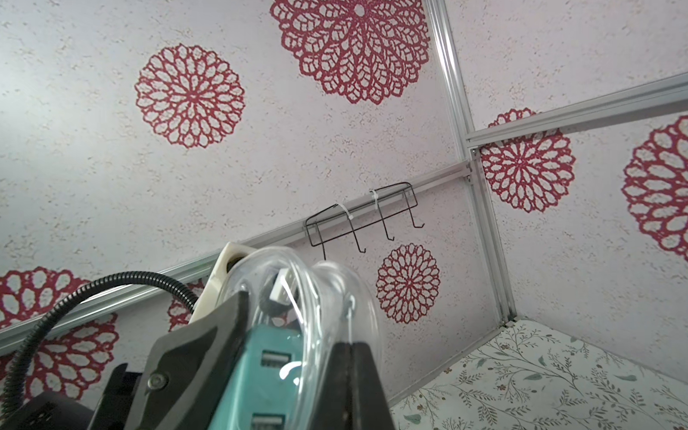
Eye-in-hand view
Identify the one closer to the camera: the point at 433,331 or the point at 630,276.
the point at 630,276
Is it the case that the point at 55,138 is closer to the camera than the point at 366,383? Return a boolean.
false
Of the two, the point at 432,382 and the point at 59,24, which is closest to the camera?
the point at 59,24
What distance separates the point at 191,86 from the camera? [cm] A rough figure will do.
roughly 50 cm
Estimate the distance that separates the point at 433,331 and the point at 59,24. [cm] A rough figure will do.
roughly 88 cm
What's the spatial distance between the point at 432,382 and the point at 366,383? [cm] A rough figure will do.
roughly 62 cm
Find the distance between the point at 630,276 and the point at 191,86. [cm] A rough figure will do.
roughly 82 cm
